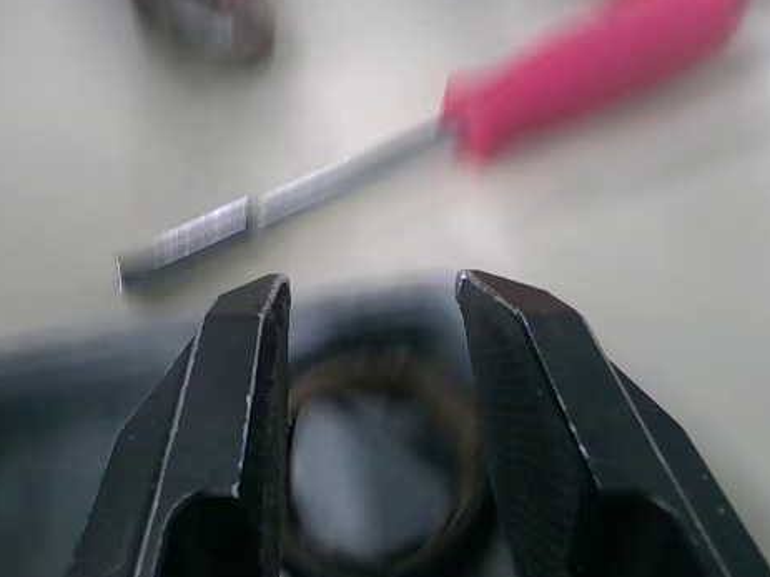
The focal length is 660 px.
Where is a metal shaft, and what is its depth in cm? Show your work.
Pixel: (235, 221)
Opposite edges: (119, 274), (448, 126)
Span in pixels = sqrt((448 - 119)^2 + (274 - 126)^2) = 361 px
Physical span ≈ 8.6 cm
Distance from the camera = focal length * physical span / span in pixels = 660 * 8.6 / 361 = 15.7 cm
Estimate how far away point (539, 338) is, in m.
0.070
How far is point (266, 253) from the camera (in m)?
0.147
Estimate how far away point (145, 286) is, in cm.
14.4
